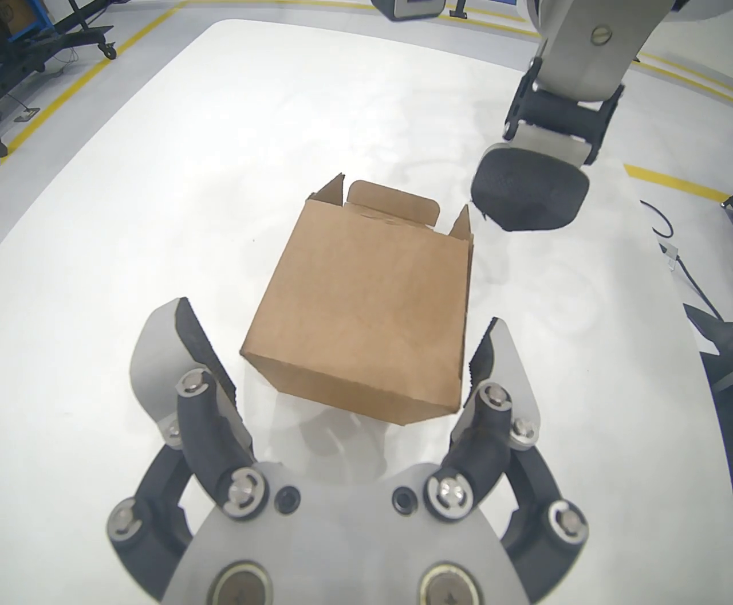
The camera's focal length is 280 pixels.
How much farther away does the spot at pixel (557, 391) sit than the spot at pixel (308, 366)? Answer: 89 millimetres
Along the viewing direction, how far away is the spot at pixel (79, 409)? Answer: 152 millimetres
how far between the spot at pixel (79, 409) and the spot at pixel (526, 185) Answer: 285 millimetres
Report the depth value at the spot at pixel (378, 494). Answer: 58 millimetres
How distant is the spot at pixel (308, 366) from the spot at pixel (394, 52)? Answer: 496 millimetres
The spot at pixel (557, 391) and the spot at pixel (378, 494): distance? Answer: 185 millimetres
